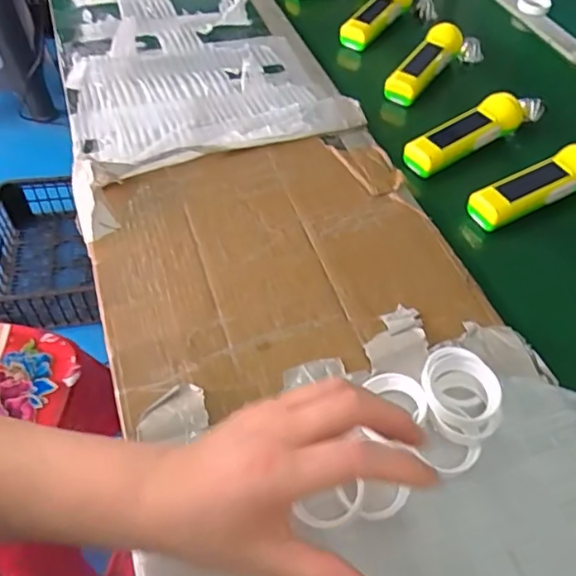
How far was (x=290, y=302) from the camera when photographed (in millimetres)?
491

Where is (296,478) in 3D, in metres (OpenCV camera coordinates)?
(0.004, 0.090, 0.264)

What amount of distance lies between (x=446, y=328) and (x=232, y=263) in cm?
20.4

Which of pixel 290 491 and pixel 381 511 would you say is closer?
pixel 290 491

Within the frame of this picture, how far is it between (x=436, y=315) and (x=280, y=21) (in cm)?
49.1

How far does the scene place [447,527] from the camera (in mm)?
377

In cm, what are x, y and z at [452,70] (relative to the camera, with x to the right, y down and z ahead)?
(21.8, -28.8, 70.3)

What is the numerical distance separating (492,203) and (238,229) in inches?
10.19

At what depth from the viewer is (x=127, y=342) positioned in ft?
1.51

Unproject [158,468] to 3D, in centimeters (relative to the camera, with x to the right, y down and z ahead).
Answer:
(-6.9, 9.6, 30.2)

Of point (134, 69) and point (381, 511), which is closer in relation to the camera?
point (381, 511)

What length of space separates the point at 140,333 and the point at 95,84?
34.3 centimetres

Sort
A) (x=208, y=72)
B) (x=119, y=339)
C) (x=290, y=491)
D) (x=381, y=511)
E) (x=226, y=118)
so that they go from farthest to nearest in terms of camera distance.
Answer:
(x=208, y=72), (x=226, y=118), (x=119, y=339), (x=381, y=511), (x=290, y=491)

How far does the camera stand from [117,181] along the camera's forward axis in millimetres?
559

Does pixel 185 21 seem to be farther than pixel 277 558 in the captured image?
Yes

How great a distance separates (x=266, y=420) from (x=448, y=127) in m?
0.44

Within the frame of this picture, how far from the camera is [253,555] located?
27.7 cm

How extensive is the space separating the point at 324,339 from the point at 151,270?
173 millimetres

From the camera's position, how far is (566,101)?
67.7 centimetres

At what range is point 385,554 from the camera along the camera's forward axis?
364 mm

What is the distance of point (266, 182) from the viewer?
57.8 centimetres

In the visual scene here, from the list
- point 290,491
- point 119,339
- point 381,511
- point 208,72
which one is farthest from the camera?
point 208,72

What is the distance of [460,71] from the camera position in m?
0.71
